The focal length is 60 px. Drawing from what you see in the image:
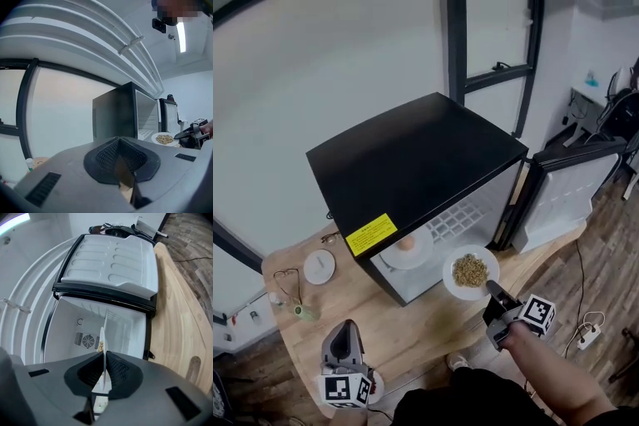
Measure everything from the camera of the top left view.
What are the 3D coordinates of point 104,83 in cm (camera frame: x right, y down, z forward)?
(-4.3, -43.3, 117.2)

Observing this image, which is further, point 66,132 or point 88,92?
point 88,92

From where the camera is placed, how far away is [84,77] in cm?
95.8

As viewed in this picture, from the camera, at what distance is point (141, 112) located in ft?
1.69

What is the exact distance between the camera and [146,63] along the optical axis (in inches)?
34.67

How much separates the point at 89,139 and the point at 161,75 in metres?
3.45

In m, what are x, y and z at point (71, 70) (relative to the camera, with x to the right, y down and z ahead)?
(-0.525, -0.519, 0.807)

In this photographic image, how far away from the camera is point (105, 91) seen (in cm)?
116.5

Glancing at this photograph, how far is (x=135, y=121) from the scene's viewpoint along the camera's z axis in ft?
0.61

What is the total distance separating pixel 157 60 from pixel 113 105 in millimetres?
2978

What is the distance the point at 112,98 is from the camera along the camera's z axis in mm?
282

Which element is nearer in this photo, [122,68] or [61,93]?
[61,93]

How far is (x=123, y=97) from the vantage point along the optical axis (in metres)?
0.23

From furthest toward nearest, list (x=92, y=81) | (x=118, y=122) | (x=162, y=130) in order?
(x=92, y=81) > (x=162, y=130) > (x=118, y=122)

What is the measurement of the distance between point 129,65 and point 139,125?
3.577 feet

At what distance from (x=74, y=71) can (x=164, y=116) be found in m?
1.21

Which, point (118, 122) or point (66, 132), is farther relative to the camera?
point (66, 132)

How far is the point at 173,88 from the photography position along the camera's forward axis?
159.0 cm

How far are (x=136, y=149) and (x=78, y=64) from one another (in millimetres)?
1048

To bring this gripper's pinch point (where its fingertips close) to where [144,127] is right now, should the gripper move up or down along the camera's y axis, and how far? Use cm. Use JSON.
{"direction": "down", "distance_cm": 14.0}

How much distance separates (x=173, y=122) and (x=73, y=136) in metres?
1.19

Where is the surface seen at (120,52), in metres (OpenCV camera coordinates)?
(0.170, -0.778, 0.724)

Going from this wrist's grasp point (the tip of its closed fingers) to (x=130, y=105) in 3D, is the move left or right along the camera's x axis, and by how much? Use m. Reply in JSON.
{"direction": "right", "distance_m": 0.053}

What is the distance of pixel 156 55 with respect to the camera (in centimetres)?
143.3

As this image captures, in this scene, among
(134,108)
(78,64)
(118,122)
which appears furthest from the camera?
(78,64)

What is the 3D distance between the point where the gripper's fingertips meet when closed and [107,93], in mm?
239

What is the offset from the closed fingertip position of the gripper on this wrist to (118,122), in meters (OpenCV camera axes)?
(0.019, 0.010, 0.130)
